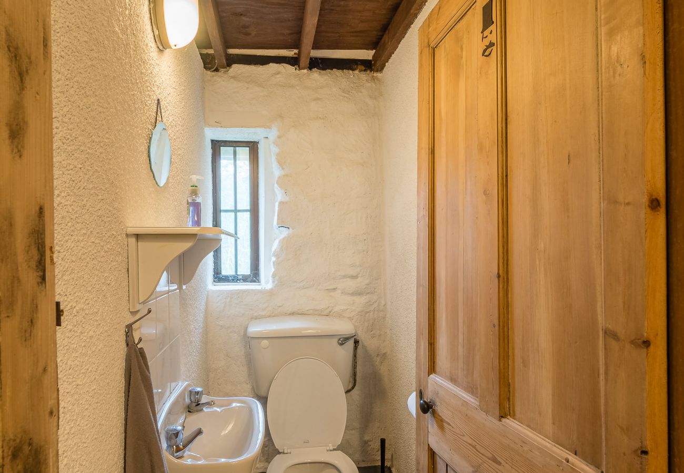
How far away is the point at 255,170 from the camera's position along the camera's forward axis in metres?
2.19

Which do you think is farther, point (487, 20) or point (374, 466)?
point (374, 466)

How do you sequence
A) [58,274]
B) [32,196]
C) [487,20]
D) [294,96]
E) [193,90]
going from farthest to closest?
1. [294,96]
2. [193,90]
3. [487,20]
4. [58,274]
5. [32,196]

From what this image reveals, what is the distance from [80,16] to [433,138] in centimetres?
79

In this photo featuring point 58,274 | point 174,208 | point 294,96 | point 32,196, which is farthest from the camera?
point 294,96

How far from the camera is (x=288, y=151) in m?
2.02

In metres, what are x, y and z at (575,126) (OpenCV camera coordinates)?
(0.36, -0.17, 0.62)

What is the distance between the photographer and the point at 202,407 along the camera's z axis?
1.38 metres

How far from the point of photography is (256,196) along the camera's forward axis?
7.16ft

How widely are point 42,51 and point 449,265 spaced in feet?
2.77

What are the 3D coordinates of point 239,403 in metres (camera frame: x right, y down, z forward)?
(-0.37, 0.60, 1.43)

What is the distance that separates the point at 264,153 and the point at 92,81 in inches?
56.8

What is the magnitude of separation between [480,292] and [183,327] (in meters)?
1.10

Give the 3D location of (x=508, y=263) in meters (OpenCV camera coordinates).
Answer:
(0.32, 0.05, 0.78)

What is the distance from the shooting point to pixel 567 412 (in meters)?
0.64

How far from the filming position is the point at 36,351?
35 cm

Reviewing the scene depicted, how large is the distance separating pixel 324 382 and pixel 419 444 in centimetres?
73

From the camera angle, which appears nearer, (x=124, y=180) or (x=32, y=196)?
(x=32, y=196)

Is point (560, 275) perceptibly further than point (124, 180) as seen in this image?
No

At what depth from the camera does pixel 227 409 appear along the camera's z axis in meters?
1.39

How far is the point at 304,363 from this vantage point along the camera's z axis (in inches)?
70.4

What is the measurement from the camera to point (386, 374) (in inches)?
80.4

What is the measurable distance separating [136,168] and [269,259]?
4.00ft
